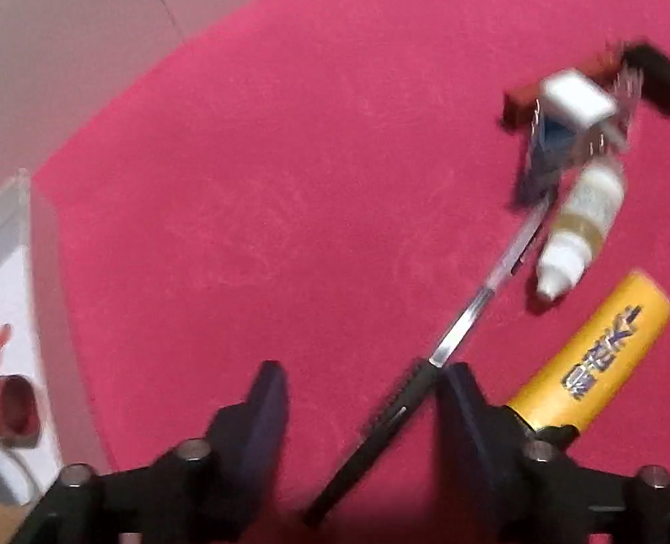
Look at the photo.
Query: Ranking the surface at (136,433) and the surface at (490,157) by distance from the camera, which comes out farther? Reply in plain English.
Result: Between the surface at (490,157) and the surface at (136,433), the one that lies farther from the camera is the surface at (490,157).
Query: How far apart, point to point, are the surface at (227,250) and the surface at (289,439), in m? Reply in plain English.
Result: The Euclidean distance from the surface at (227,250) to the surface at (289,439) measures 0.083 meters.
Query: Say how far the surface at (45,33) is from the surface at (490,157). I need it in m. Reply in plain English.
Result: The direct distance between the surface at (45,33) and the surface at (490,157) works out to 0.307 meters.
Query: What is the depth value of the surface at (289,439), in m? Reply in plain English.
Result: By my estimate, the surface at (289,439) is 0.128 meters from the camera.
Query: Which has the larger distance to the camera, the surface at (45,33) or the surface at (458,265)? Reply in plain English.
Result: Measured from the camera, the farther of the surface at (45,33) and the surface at (458,265) is the surface at (45,33).
